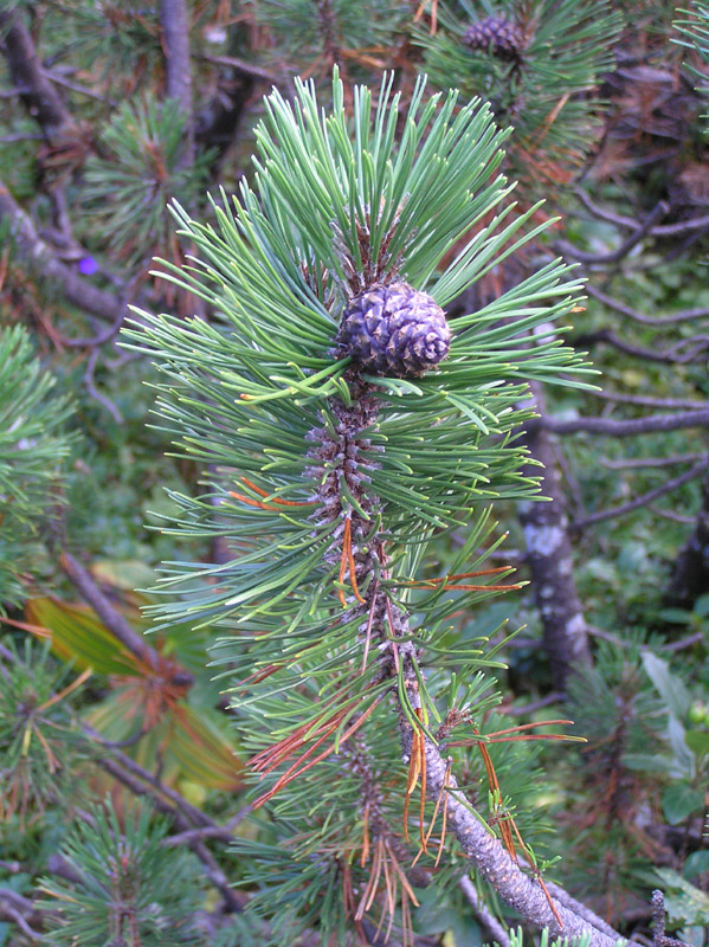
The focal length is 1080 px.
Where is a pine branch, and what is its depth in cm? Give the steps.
Pixel: (354, 474)
Opposite edges: (342, 941), (366, 89)
Span in the image = √((366 − 342)² + (941 − 89)²) = 852 px
Physical span ≈ 26.4 cm
Depth = focal length × physical span ÷ span in the image = 1080 × 26.4 ÷ 852 = 33.5 cm
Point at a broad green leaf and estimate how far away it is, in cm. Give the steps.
Pixel: (79, 636)
Opposite edges: (28, 600), (135, 672)
Span in the image = √((135 − 28)² + (672 − 600)²) = 129 px
Physical span ≈ 8.6 cm
Depth = focal length × physical span ÷ span in the image = 1080 × 8.6 ÷ 129 = 72.0 cm
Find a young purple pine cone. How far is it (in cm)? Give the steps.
Pixel: (394, 330)
Opposite edges: (342, 321), (450, 341)
Span in the image = √((450 − 342)² + (341 − 321)²) = 110 px
Physical span ≈ 3.1 cm
Depth = focal length × physical span ÷ span in the image = 1080 × 3.1 ÷ 110 = 30.4 cm
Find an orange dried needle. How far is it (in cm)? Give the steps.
Pixel: (423, 779)
Opposite edges: (419, 707), (426, 854)
Span in the image = √((426 − 419)² + (854 − 707)²) = 147 px
Physical span ≈ 4.4 cm
Depth = focal length × physical span ÷ span in the image = 1080 × 4.4 ÷ 147 = 32.3 cm
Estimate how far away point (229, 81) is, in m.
0.700
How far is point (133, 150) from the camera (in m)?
0.563
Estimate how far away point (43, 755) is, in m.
0.499
